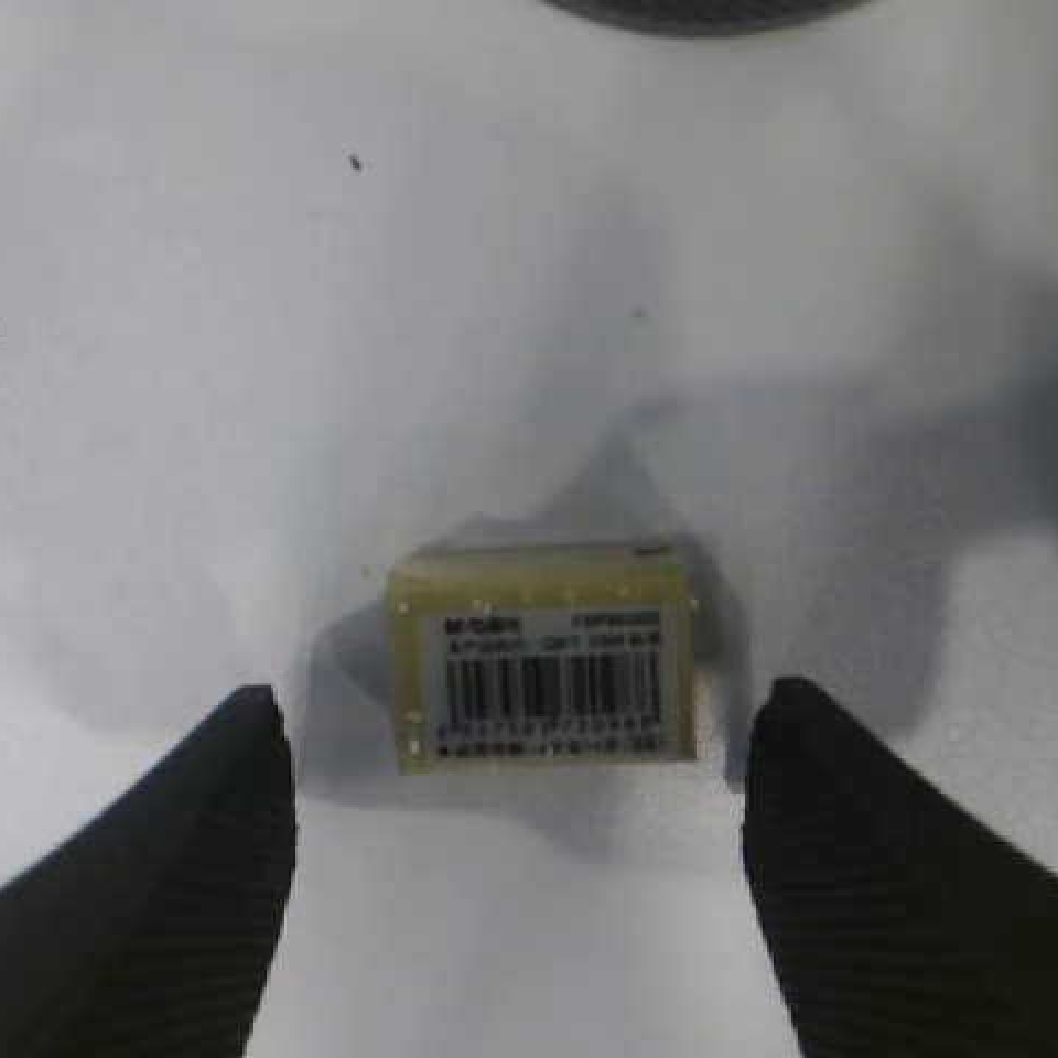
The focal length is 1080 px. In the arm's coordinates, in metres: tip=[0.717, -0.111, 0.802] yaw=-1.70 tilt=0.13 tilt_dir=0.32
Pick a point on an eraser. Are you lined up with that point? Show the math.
Eraser: pixel (545, 673)
Going straight down, the gripper lands at: (511, 714)
Gap right in the picture ≈ 0.004 m
Gap up in the picture ≈ 0.010 m
Picture right, in the arm's axes = (cos(yaw), sin(yaw)) = (cos(-1.70), sin(-1.70)) = (-0.129, -0.992)
Picture up, in the arm's axes = (-sin(yaw), cos(yaw)) = (0.992, -0.129)
Move = gap right × picture right + gap up × picture up = 0.004 × (-0.129, -0.992) + 0.010 × (0.992, -0.129) = (0.009, -0.005) m
Target = tip + move = (0.717, -0.111) + (0.009, -0.005) = (0.726, -0.116) m
Distance to move = √(0.009² + (-0.005)²) = 0.010 m
Lined up (within 0.02 m)? 0.010 < 0.02, so yes
